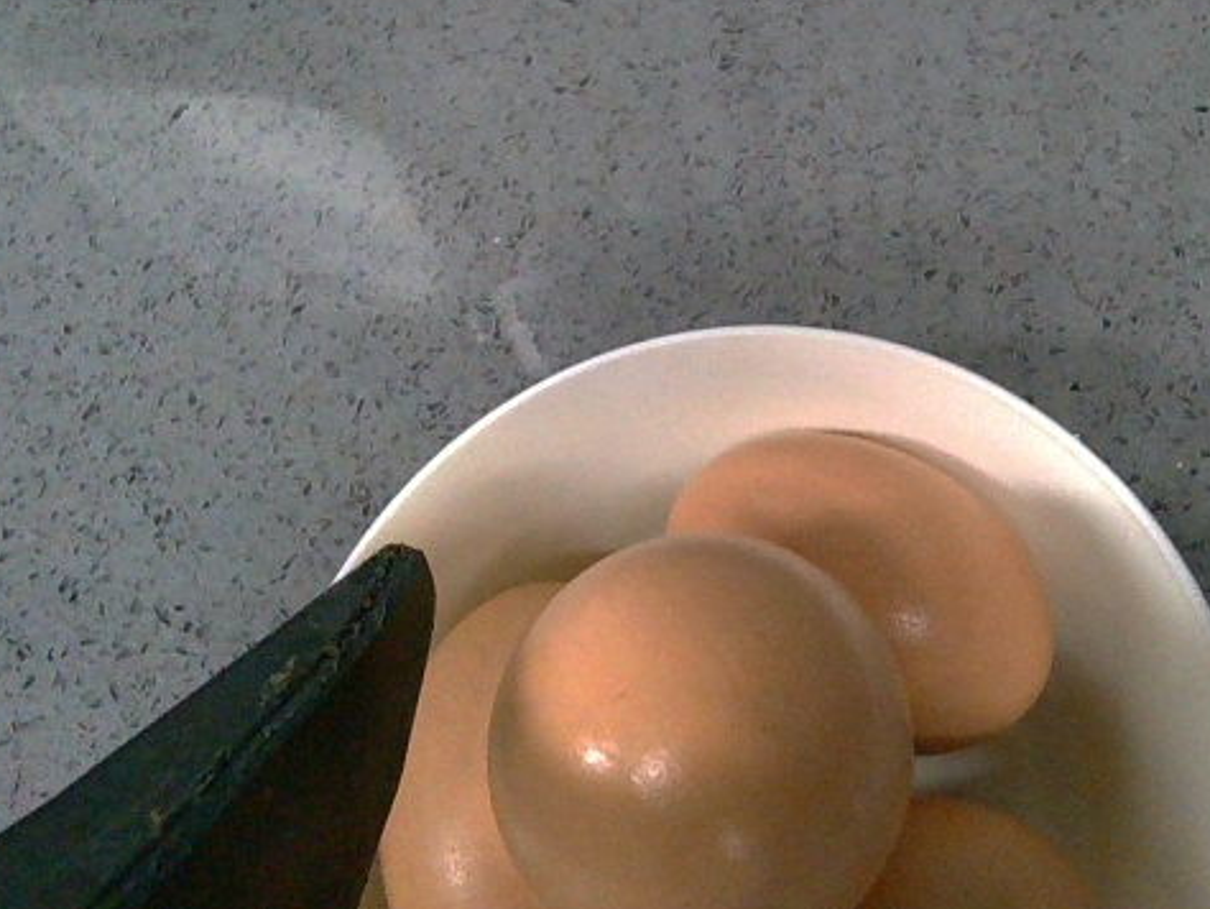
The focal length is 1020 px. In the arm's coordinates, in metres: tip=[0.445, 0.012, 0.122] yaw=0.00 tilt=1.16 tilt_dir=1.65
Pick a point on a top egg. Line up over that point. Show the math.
Top egg: at (695, 746)
Where the gripper would land: (824, 575)
Gap right in the picture ≈ -0.010 m
Gap up in the picture ≈ -0.018 m
Picture right, in the arm's axes = (cos(yaw), sin(yaw)) = (cos(0.00), sin(0.00)) = (1.000, 0.000)
Picture up, in the arm's axes = (-sin(yaw), cos(yaw)) = (0.000, 1.000)
Move = gap right · picture right + gap up · picture up = -0.010 · (1.000, 0.000) + (-0.018) · (0.000, 1.000) = (-0.010, -0.018) m
Target = tip + move = (0.445, 0.012) + (-0.010, -0.018) = (0.435, -0.006) m
Length of the move = √((-0.010)² + (-0.018)²) = 0.021 m
Lined up to begin with (within 0.02 m)? 0.021 ≥ 0.02, so no
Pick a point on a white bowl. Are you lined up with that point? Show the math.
White bowl: at (1152, 693)
Where the gripper would land: (824, 575)
Gap right in the picture ≈ 0.036 m
Gap up in the picture ≈ -0.003 m
Picture right, in the arm's axes = (cos(yaw), sin(yaw)) = (cos(0.00), sin(0.00)) = (1.000, 0.000)
Picture up, in the arm's axes = (-sin(yaw), cos(yaw)) = (0.000, 1.000)
Move = gap right · picture right + gap up · picture up = 0.036 · (1.000, 0.000) + (-0.003) · (0.000, 1.000) = (0.036, -0.003) m
Target = tip + move = (0.445, 0.012) + (0.036, -0.003) = (0.481, 0.009) m
Length of the move = √(0.036² + (-0.003)²) = 0.036 m
Lined up (within 0.02 m)? 0.036 ≥ 0.02, so no
